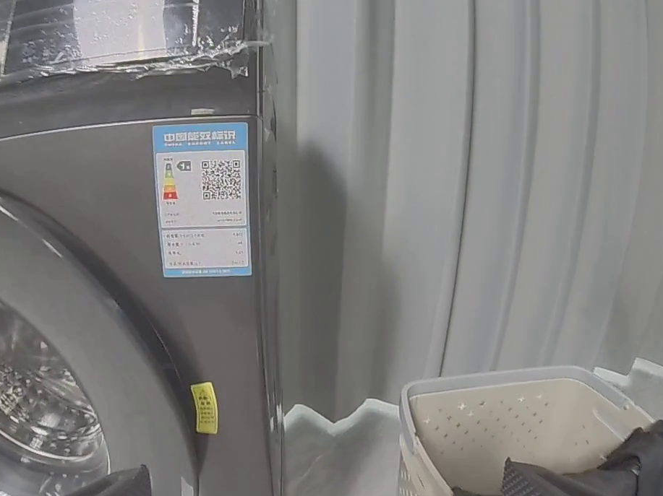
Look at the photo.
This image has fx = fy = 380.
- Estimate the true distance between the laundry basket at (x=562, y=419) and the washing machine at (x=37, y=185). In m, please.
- 0.841 m
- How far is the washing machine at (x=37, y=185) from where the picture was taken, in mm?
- 239 mm
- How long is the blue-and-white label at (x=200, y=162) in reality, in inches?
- 4.3 in
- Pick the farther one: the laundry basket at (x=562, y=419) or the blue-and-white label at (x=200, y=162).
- the laundry basket
